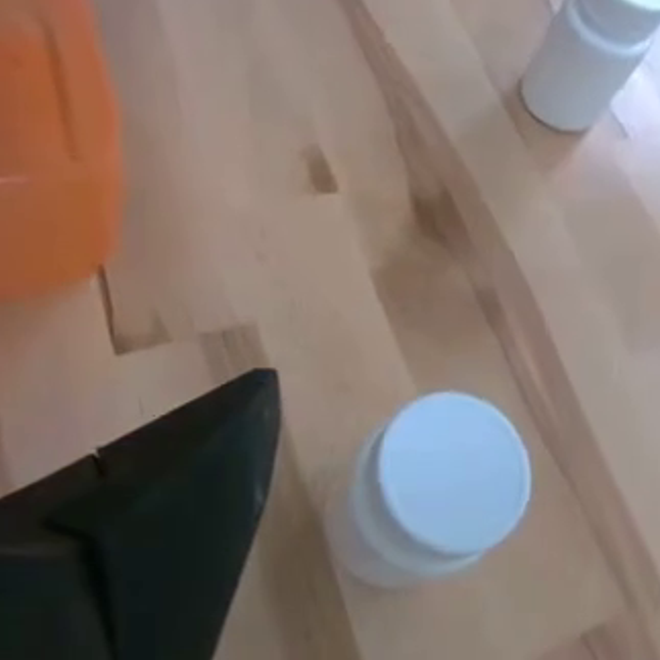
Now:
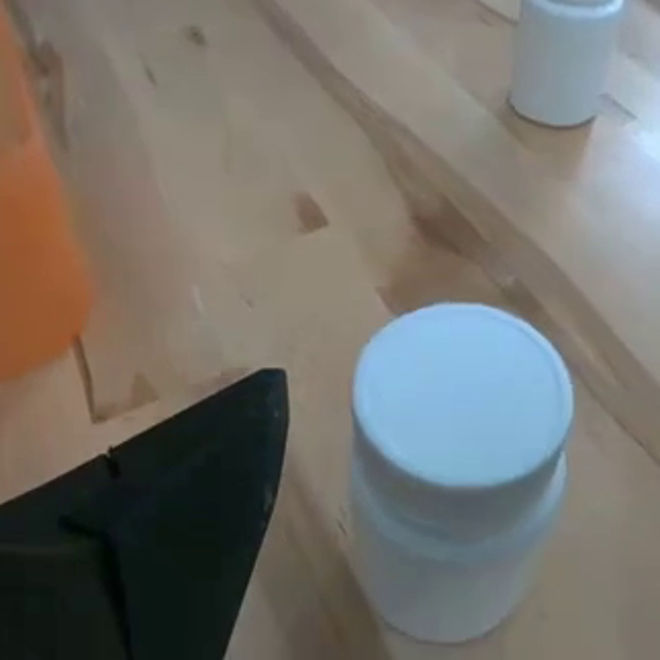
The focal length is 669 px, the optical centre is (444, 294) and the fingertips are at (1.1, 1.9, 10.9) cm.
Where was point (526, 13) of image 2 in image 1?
[562, 25]
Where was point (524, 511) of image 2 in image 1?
[468, 558]
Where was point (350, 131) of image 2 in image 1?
[367, 85]
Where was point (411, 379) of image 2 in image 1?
[423, 458]
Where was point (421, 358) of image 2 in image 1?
[433, 442]
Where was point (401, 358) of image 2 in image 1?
[413, 432]
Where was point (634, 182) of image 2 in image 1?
[607, 203]
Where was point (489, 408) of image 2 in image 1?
[471, 492]
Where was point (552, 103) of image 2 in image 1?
[559, 109]
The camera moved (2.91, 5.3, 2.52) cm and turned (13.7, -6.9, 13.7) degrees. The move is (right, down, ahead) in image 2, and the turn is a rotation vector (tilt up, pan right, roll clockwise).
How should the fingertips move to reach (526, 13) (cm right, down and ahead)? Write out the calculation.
Same point in image 1: (562, 25)
Lens distortion: small
Corrected for the turn = (562, 25) rotated by (-13.7, 6.9, -13.7) degrees = (589, 164)
Disparity in y = 164 - 13 = 151 px
Pixels from centre = 164 - 294 = -130 px
Depth = (focal length * move down - pixels from centre * move ahead) / disparity = (669 * 5.3 - (-130) * 2.52) / 151 = (3545.7 - (-327.6)) / 151 = 3873.3 / 151 = 25.7 cm
Right of the camera = (x - centre x) * depth / focal length = (526 - 444) * 25.7 / 669 = 3.2 cm
Down from the camera = (y - centre y) * depth / focal length = (13 - 294) * 25.7 / 669 = -10.8 cm
Offset = (right, down, depth) - fingertips = (3.2, -10.8, 25.7) - (1.1, 1.9, 10.9) = (2.1, -12.7, 14.8) cm
Between the fingers? no
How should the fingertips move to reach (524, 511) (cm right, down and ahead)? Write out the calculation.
Same point in image 1: (468, 558)
Lens distortion: small
Corrected for the turn = (468, 558) rotated by (-13.7, 6.9, -13.7) degrees = (651, 746)
Disparity in y = 746 - 511 = 235 px
Pixels from centre = 746 - 294 = 452 px
Depth = (focal length * move down - pixels from centre * move ahead) / disparity = (669 * 5.3 - 452 * 2.52) / 235 = (3545.7 - 1139.04) / 235 = 2406.66 / 235 = 10.2 cm
Right of the camera = (x - centre x) * depth / focal length = (524 - 444) * 10.2 / 669 = 1.2 cm
Down from the camera = (y - centre y) * depth / focal length = (511 - 294) * 10.2 / 669 = 3.3 cm
Offset = (right, down, depth) - fingertips = (1.2, 3.3, 10.2) - (1.1, 1.9, 10.9) = (0.1, 1.4, -0.7) cm
Between the fingers? maybe
